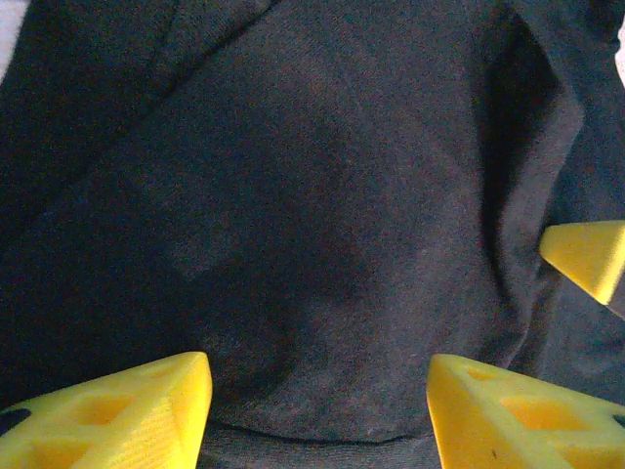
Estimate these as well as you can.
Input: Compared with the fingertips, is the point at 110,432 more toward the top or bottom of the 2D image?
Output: bottom
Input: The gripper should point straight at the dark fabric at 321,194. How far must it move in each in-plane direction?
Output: 0.001 meters to the right; 0.030 meters up
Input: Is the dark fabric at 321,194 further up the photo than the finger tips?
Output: yes
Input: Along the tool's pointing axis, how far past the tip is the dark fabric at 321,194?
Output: 0.042 meters
